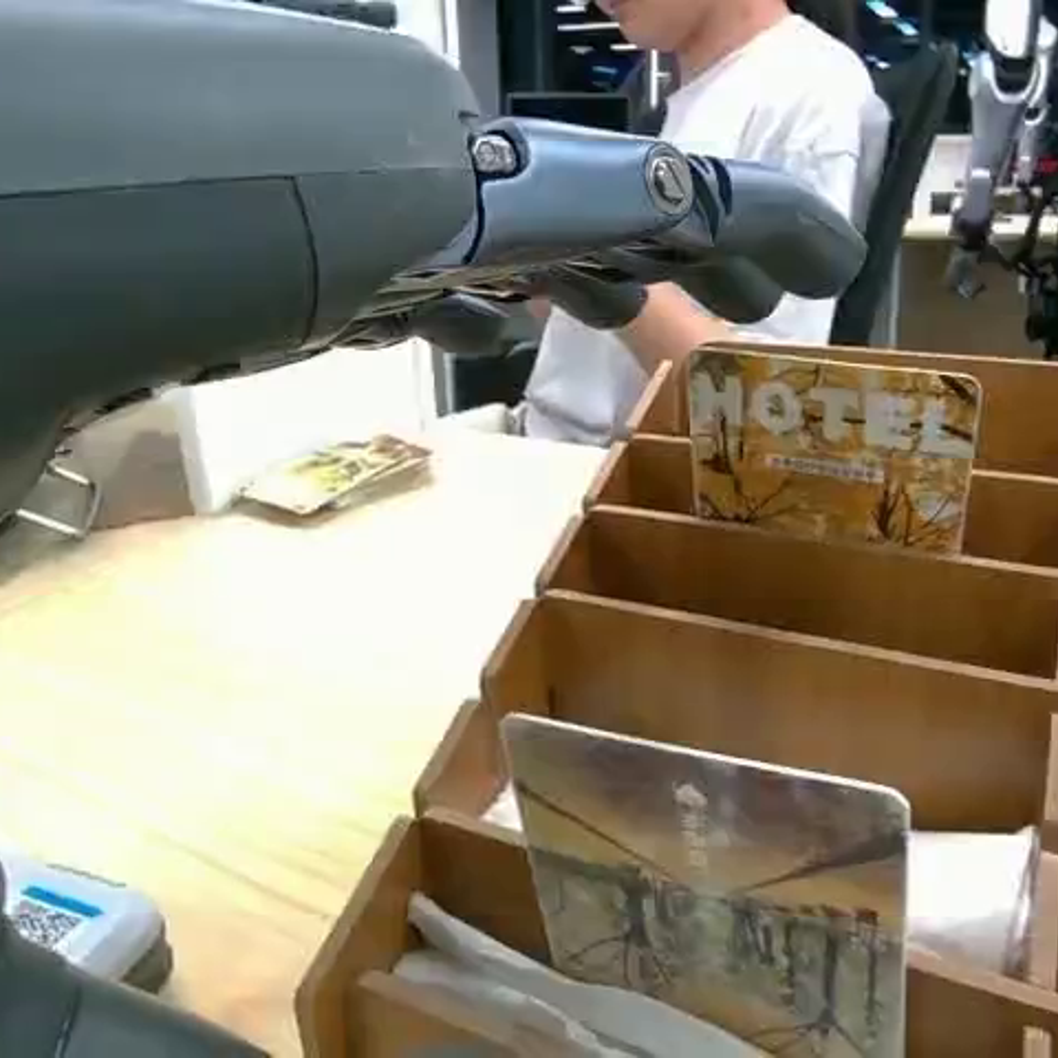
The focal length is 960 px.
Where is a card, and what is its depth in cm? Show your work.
Position in the image: (832, 441)
Opposite edges: (691, 432), (971, 465)
Span in pixels = sqrt((971 - 691)^2 + (465 - 432)^2) = 282 px
True span ≈ 5.2 cm
Depth = focal length * true span / span in pixels = 960 * 5.2 / 282 = 17.7 cm
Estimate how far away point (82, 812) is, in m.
0.287
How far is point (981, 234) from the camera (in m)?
2.189
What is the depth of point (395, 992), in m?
0.142
